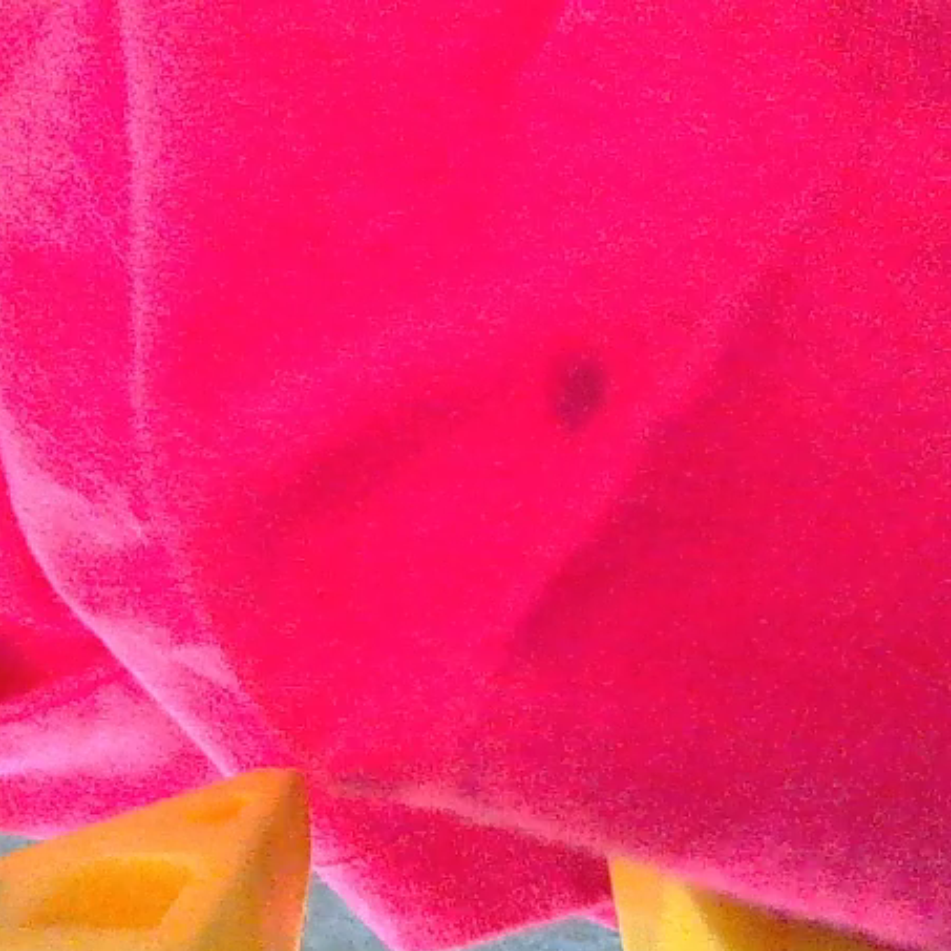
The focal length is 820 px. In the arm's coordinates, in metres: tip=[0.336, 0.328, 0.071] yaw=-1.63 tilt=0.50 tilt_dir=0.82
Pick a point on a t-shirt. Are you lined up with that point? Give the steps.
T-shirt: pixel (511, 378)
Spot straight below the gripper: (517, 735)
Offset right in the image ≈ -0.001 m
Offset up in the image ≈ 0.048 m
Image right, in the arm's axes = (cos(yaw), sin(yaw)) = (cos(-1.63), sin(-1.63)) = (-0.059, -0.998)
Image up, in the arm's axes = (-sin(yaw), cos(yaw)) = (0.998, -0.059)
Move = offset right · image right + offset up · image up = -0.001 · (-0.059, -0.998) + 0.048 · (0.998, -0.059) = (0.048, -0.002) m
Target = tip + move = (0.336, 0.328) + (0.048, -0.002) = (0.384, 0.326) m
Length of the move = √(0.048² + (-0.002)²) = 0.048 m
Lined up (within 0.02 m)? 0.048 ≥ 0.02, so no
